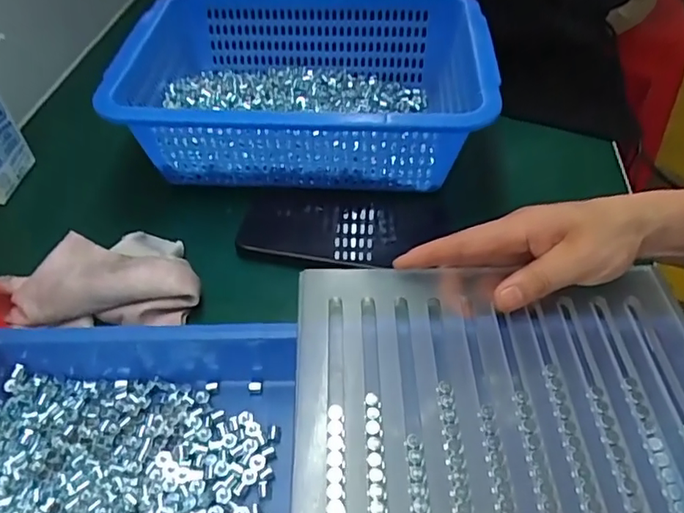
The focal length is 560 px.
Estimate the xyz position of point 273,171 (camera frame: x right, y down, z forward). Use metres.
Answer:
(-0.058, -0.071, 0.473)

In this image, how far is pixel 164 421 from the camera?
1.086ft

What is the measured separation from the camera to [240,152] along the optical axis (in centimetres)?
45.8

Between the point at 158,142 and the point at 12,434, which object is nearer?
the point at 12,434

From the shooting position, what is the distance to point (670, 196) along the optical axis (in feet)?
1.183

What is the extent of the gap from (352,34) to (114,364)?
0.408 m

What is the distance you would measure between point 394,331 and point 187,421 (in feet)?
0.445

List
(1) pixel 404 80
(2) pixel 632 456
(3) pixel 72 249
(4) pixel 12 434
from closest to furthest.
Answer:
(2) pixel 632 456 < (4) pixel 12 434 < (3) pixel 72 249 < (1) pixel 404 80

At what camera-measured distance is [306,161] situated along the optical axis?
18.16 inches

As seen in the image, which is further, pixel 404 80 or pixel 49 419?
pixel 404 80

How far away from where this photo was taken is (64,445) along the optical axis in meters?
0.318

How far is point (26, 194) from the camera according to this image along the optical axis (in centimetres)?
59.5

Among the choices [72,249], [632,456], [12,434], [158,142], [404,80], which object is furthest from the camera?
[404,80]

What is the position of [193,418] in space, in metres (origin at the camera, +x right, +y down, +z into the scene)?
(-0.090, 0.098, 0.333)

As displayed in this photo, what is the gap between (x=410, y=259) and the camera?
349mm

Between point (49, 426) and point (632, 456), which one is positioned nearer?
point (632, 456)

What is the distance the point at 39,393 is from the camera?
0.340 metres

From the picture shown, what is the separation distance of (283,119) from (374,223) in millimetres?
139

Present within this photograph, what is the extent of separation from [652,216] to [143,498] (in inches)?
13.32

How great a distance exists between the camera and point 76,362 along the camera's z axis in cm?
35.6

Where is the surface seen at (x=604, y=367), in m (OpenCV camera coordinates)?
(0.141, 0.060, 0.307)

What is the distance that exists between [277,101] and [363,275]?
0.262m

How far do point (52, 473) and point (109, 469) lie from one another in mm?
31
